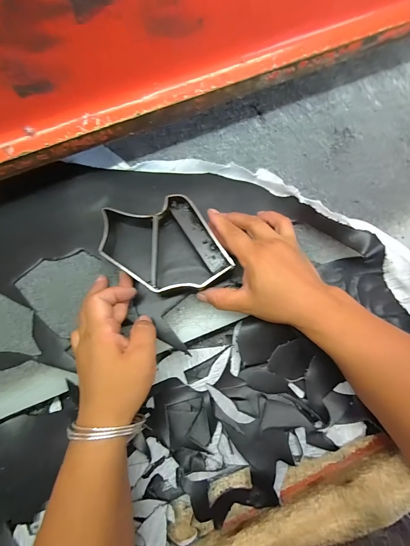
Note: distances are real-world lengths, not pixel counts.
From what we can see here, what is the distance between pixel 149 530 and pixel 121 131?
40.5 cm

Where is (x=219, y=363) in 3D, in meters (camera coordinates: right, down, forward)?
(0.017, 0.105, 0.328)

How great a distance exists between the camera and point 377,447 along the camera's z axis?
305 mm

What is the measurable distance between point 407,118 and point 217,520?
53.3cm

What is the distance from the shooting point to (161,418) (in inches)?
12.37

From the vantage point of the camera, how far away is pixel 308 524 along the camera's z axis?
0.266 metres

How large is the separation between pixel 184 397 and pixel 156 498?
0.329 ft

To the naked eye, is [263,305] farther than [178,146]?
No

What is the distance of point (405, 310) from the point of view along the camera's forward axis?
1.050 ft

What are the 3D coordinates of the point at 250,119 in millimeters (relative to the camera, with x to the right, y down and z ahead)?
(60, -204, 378)

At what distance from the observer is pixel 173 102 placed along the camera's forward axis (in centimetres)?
30.4

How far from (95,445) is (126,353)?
78 mm

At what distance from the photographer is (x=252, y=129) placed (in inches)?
14.74

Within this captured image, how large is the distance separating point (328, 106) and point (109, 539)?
52.0 centimetres

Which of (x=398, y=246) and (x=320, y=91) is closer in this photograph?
(x=398, y=246)

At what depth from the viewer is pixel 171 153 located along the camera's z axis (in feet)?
1.197

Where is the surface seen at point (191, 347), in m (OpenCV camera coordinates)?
(-0.017, 0.091, 0.349)

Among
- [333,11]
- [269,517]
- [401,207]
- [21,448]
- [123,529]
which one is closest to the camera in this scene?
[123,529]

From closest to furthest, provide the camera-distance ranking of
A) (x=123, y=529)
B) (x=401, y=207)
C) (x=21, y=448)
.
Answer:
(x=123, y=529) → (x=21, y=448) → (x=401, y=207)

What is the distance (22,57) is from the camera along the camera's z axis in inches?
8.86

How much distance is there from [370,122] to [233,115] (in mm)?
182

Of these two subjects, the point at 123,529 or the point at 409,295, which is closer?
the point at 123,529

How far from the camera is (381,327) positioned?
0.269 metres
